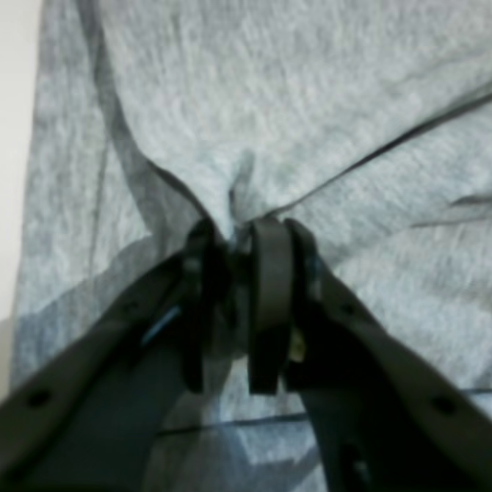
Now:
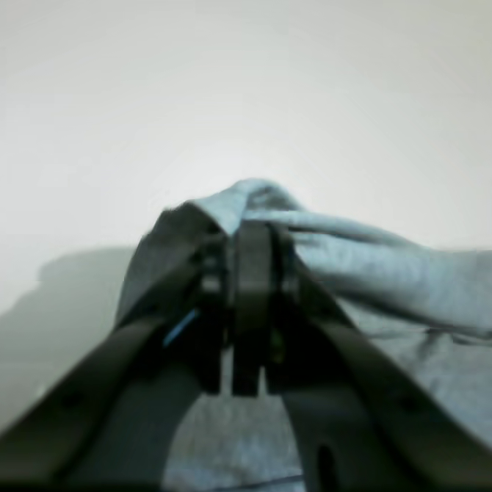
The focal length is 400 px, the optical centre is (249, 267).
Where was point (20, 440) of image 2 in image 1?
on the gripper
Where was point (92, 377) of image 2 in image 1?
on the gripper
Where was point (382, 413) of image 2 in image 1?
on the gripper
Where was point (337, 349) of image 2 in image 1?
on the gripper
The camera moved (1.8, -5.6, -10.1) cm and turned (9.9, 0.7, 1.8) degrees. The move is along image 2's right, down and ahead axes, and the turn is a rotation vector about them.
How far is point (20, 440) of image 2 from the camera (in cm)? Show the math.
In image 1: it moves with the camera, so can't triangulate
Depth by eye ≈ 5.4 cm
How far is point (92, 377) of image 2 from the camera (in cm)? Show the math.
In image 1: it moves with the camera, so can't triangulate
Depth by eye ≈ 6.7 cm
